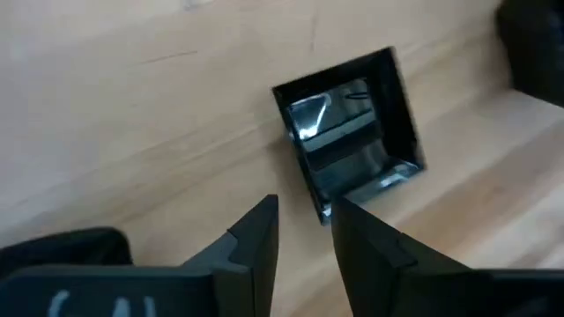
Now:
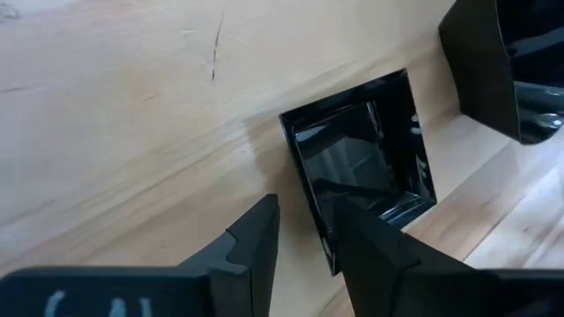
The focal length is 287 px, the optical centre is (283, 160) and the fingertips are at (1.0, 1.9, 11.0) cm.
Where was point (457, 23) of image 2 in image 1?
[511, 8]
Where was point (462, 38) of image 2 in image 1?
[516, 20]
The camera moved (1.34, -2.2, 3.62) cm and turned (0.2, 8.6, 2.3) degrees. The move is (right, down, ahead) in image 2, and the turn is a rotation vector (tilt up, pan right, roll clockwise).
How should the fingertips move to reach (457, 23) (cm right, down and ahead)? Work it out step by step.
Match in image 1: (511, 8)
Lens distortion: small
Without the rotation = (511, 8) rotated by (-0.2, -8.6, -2.3) degrees = (442, 16)
Parallax in x = 442 - 457 = -15 px
Pixels from centre = 442 - 283 = 159 px
Depth = (focal length * move right - pixels from centre * move ahead) / parallax = (287 * 1.34 - 159 * 3.62) / (-15) = (384.58 - 575.58) / (-15) = -191 / (-15) = 12.7 cm
Right of the camera ~ 7.8 cm
Down from the camera ~ -6.2 cm
From the fingertips = (right, down, depth) - fingertips = (7.8, -6.2, 12.7) - (1.0, 1.9, 11.0) = (6.8, -8.1, 1.7) cm
Between the fingers? no
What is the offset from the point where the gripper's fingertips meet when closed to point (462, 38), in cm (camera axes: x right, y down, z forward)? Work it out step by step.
Match in image 1: (516, 20)
Lens distortion: small
Without the rotation = (516, 20) rotated by (-0.2, -8.6, -2.3) degrees = (447, 27)
Parallax in x = 447 - 462 = -15 px
Pixels from centre = 447 - 283 = 164 px
Depth = (focal length * move right - pixels from centre * move ahead) / parallax = (287 * 1.34 - 164 * 3.62) / (-15) = (384.58 - 593.68) / (-15) = -209.1 / (-15) = 13.9 cm
Right of the camera ~ 8.8 cm
Down from the camera ~ -6.0 cm
From the fingertips = (right, down, depth) - fingertips = (8.8, -6.0, 13.9) - (1.0, 1.9, 11.0) = (7.8, -7.9, 2.9) cm
Between the fingers? no
